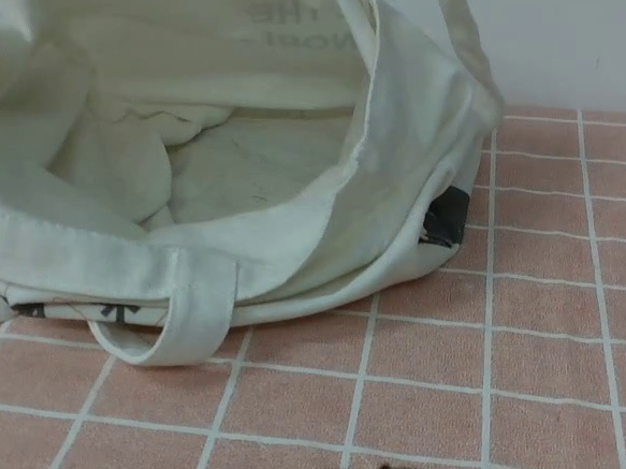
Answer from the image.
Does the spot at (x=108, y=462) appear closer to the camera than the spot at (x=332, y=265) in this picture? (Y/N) Y
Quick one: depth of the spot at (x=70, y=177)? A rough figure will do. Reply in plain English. In this image, the depth of the spot at (x=70, y=177) is roughly 16 inches.
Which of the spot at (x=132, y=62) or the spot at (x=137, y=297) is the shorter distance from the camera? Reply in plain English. Looking at the spot at (x=132, y=62) and the spot at (x=137, y=297), what sits nearer the lens is the spot at (x=137, y=297).
